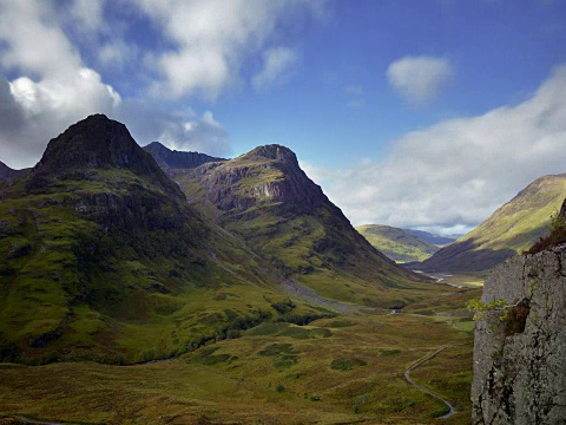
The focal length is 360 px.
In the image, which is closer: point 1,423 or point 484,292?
point 484,292

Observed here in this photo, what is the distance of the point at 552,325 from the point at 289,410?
5555cm

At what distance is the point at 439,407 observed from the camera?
55947 millimetres

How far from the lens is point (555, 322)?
25606 millimetres

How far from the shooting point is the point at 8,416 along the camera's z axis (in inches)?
2737

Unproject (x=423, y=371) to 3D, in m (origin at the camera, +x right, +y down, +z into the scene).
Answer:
(30.27, 34.36, 78.86)

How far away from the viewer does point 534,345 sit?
2642cm

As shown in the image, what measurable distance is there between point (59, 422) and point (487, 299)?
258 ft

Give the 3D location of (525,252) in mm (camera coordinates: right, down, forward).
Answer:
(20530, 3353, 31416)

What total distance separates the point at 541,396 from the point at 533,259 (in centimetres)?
959

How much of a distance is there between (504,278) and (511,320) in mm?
4301

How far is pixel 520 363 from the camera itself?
26.9 metres

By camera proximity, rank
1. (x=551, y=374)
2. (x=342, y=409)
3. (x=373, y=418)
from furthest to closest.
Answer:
(x=342, y=409) → (x=373, y=418) → (x=551, y=374)

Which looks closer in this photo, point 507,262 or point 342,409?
point 507,262

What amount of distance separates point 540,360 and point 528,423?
4.38 m

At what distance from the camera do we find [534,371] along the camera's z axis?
26.0 metres

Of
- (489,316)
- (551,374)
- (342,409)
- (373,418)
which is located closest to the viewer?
(551,374)

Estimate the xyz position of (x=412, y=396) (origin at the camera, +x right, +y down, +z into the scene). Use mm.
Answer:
(23075, 33078, 65551)

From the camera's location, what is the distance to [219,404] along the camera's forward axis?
74.8m

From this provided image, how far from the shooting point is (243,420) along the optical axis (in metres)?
57.6

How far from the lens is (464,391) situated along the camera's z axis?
61780 millimetres

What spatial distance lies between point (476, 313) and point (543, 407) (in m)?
8.49

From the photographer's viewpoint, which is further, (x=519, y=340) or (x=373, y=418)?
(x=373, y=418)
